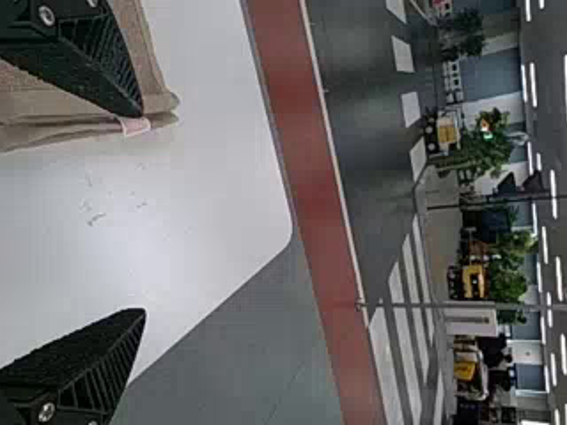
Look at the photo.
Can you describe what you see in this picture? I see my two black ribbed gripper fingers over a white tabletop with a tan cloth on it, in a large indoor space with road-like floor markings, green plants and yellow objects in the background.
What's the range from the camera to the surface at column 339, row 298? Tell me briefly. 296 centimeters.
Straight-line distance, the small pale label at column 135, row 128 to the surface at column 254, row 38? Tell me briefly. Close to 208 centimeters.
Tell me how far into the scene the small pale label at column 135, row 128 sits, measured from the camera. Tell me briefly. 33 centimeters.
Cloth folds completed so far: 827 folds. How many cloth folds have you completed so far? I have completed 827 folds so far.
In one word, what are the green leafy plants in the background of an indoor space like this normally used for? Decoration
